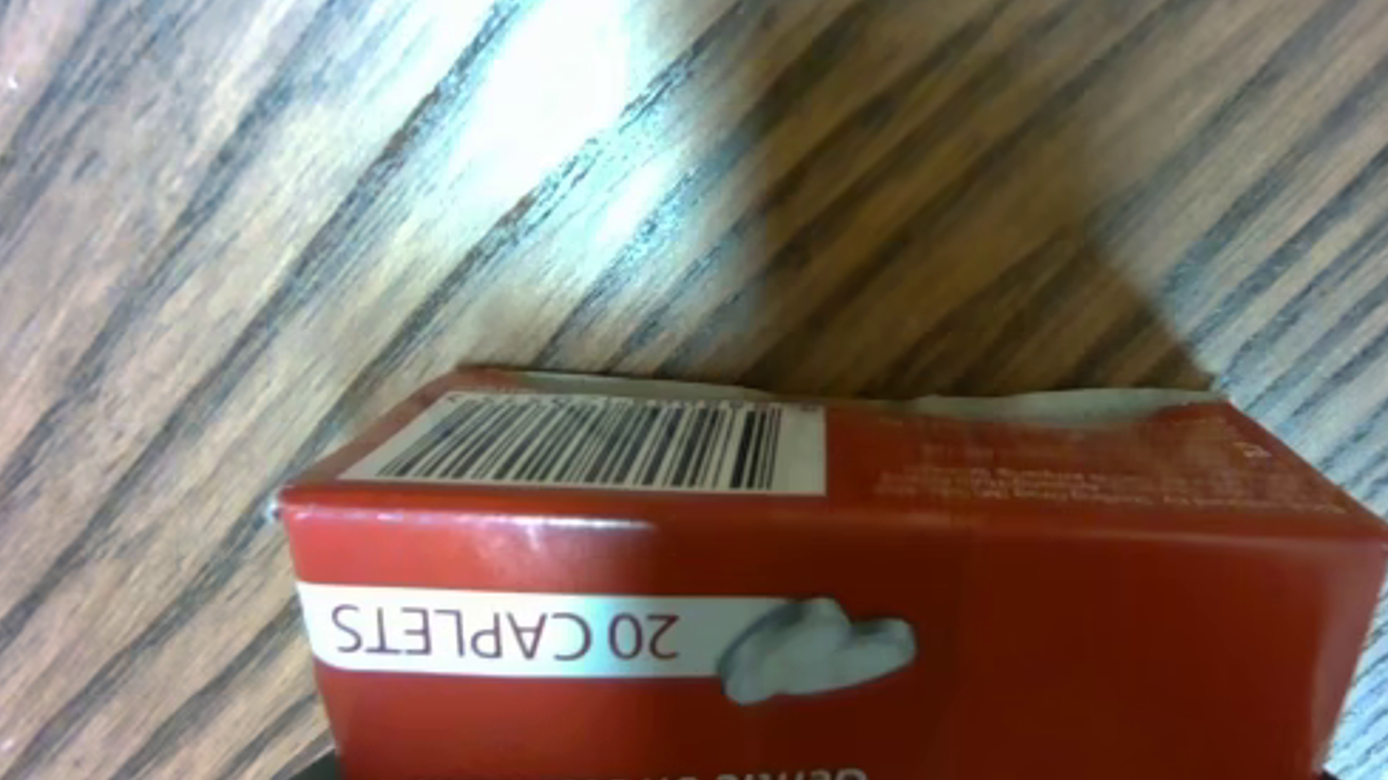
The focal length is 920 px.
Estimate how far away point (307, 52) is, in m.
0.074
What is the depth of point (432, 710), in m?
0.060
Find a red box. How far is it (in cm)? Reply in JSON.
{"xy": [759, 645], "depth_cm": 5.8}
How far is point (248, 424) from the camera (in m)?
0.085
